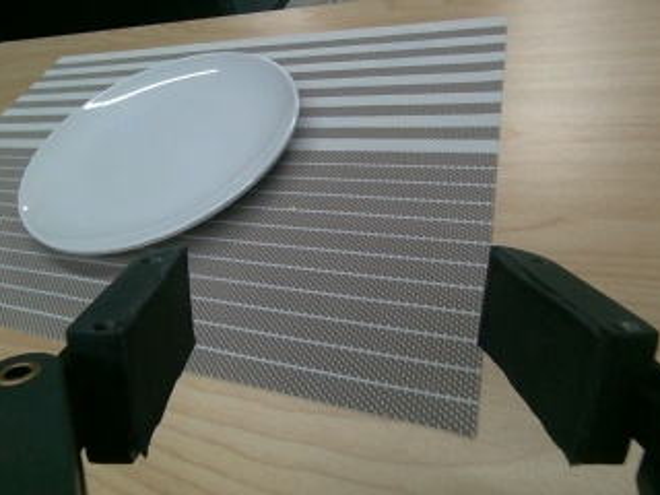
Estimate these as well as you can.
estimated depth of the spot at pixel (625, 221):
20.8 cm
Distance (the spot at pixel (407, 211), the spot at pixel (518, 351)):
15.3 cm
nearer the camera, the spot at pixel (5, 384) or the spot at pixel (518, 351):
The spot at pixel (5, 384)
